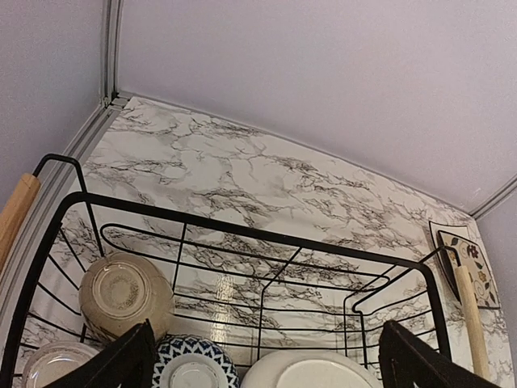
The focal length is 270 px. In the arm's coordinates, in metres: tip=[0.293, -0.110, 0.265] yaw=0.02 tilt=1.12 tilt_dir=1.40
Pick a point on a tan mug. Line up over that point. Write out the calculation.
Tan mug: pixel (125, 295)
Spot straight below the gripper: (199, 361)
Gap right in the image: about -0.081 m
Gap up in the image: about 0.054 m
Image right, in the arm's axes = (cos(yaw), sin(yaw)) = (cos(0.02), sin(0.02)) = (1.000, 0.020)
Image up, in the arm's axes = (-sin(yaw), cos(yaw)) = (-0.020, 1.000)
Move = gap right * image right + gap up * image up = -0.081 * (1.000, 0.020) + 0.054 * (-0.020, 1.000) = (-0.082, 0.052) m
Goal = tip + move = (0.293, -0.110) + (-0.082, 0.052) = (0.211, -0.058) m
Distance to move = sqrt((-0.082)^2 + 0.052^2) = 0.097 m
Lined up to begin with (within 0.02 m)? 0.097 >= 0.02, so no
